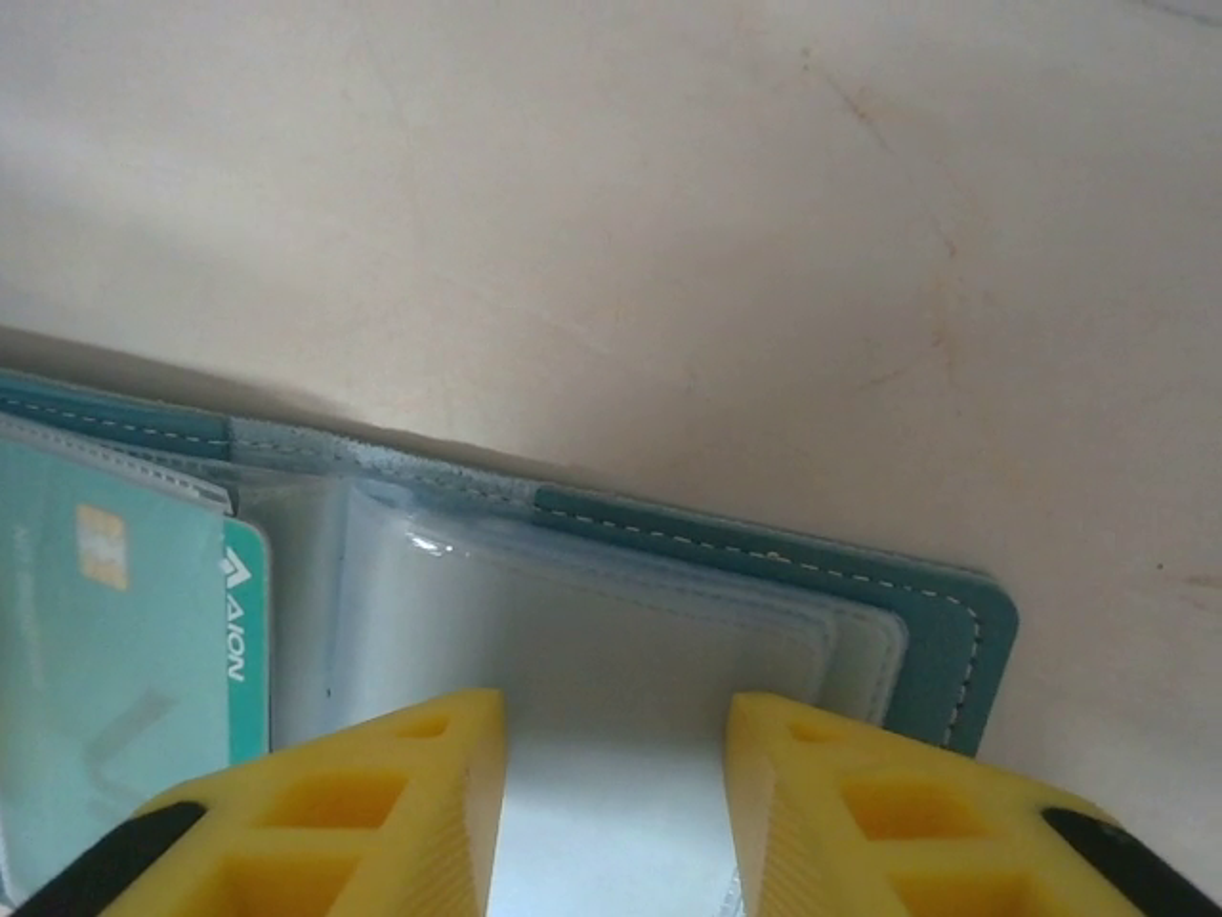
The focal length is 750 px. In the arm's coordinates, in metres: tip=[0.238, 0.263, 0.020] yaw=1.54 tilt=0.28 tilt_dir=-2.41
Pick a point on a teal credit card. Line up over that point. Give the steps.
Teal credit card: at (134, 591)
Spot straight below the gripper: (625, 705)
Offset right in the picture ~ -0.064 m
Offset up in the picture ~ 0.014 m
Picture right, in the arm's axes = (cos(yaw), sin(yaw)) = (cos(1.54), sin(1.54)) = (0.031, 1.000)
Picture up, in the arm's axes = (-sin(yaw), cos(yaw)) = (-1.000, 0.031)
Move = offset right * picture right + offset up * picture up = -0.064 * (0.031, 1.000) + 0.014 * (-1.000, 0.031) = (-0.016, -0.064) m
Goal = tip + move = (0.238, 0.263) + (-0.016, -0.064) = (0.222, 0.199) m
Distance to move = sqrt((-0.016)**2 + (-0.064)**2) = 0.066 m
Lined up before the move (within 0.02 m)? 0.066 >= 0.02, so no
